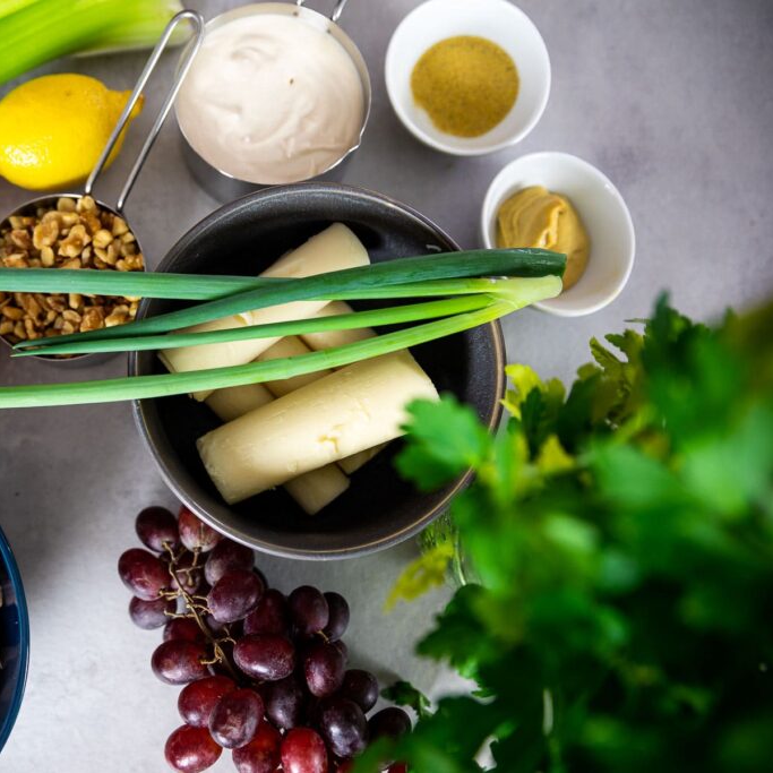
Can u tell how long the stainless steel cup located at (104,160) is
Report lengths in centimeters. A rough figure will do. 17 centimeters
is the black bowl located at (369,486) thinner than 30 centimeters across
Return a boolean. true
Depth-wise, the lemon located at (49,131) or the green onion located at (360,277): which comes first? the green onion
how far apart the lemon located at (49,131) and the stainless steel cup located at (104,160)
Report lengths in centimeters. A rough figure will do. 3 centimeters
